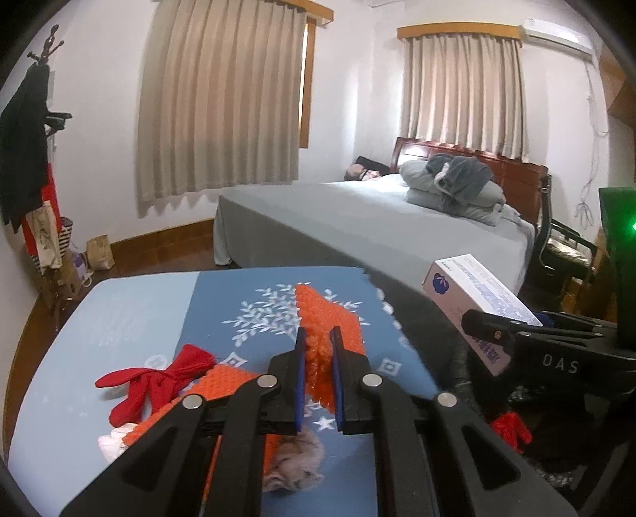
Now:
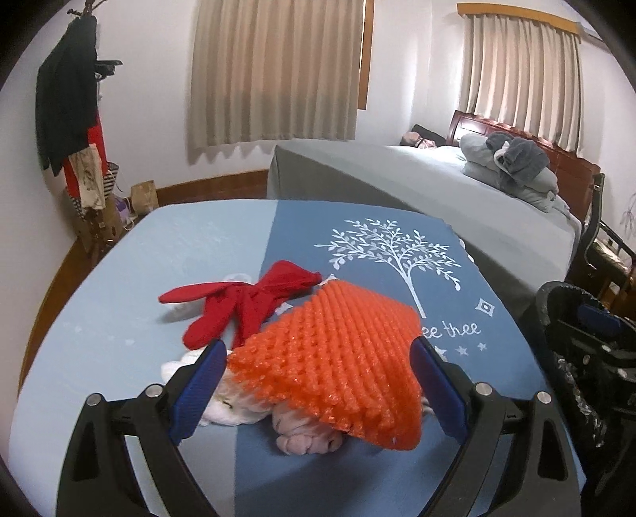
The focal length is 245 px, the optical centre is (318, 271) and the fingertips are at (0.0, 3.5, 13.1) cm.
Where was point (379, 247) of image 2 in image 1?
[283, 316]
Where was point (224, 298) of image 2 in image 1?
[140, 384]
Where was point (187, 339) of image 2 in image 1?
[111, 420]
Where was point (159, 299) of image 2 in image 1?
[95, 384]
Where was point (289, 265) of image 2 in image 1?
[194, 349]
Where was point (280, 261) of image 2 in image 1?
[187, 345]
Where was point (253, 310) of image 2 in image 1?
[159, 393]
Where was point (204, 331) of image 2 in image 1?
[122, 413]
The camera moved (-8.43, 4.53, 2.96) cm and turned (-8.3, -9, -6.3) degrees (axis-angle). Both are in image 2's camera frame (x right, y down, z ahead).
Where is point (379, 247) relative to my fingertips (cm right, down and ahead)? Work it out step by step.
In image 1: (283, 316)
Lens distortion: small
With the camera's turn undone = (283, 316) rotated by (8.3, 9, 6.3) degrees = (319, 278)
Parallax in x = 319 - 379 = -60 px
Pixels from centre = 319 - 318 = 1 px
Depth = (focal length * move right - pixels from centre * move ahead) / parallax = (245 * (-8.43) - 1 * 2.96) / (-60) = (-2065.35 - 2.96) / (-60) = -2068.31 / (-60) = 34.5 cm
Right of the camera ≈ 8.8 cm
Down from the camera ≈ -3.5 cm
From the fingertips = (right, down, depth) - fingertips = (8.8, -3.5, 34.5) - (0.0, 3.5, 13.1) = (8.8, -7.0, 21.4) cm
Between the fingers? no
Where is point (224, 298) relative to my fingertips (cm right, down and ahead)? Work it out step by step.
In image 1: (140, 384)
Lens distortion: too large to triangulate
Depth by eye ≈ 19.0 cm
Right of the camera ≈ -7.7 cm
Down from the camera ≈ 2.2 cm
From the fingertips = (right, down, depth) - fingertips = (-7.7, 2.2, 19.0) - (0.0, 3.5, 13.1) = (-7.7, -1.3, 5.9) cm
Between the fingers? no
